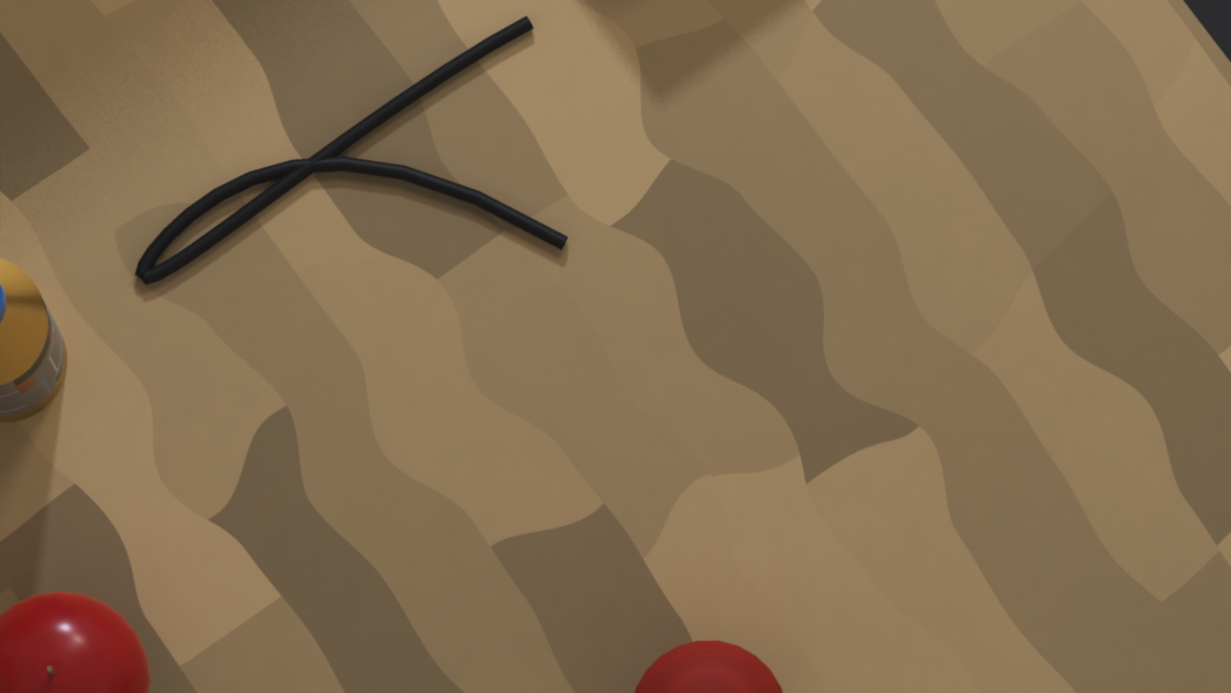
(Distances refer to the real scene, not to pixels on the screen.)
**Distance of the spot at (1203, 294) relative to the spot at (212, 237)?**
0.45 meters.

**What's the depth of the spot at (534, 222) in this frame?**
2.43 meters.

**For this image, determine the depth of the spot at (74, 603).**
2.35 meters.

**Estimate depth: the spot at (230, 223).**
2.43 meters.

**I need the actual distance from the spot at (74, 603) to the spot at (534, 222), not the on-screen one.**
0.28 meters.

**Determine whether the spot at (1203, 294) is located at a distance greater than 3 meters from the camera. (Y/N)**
N.

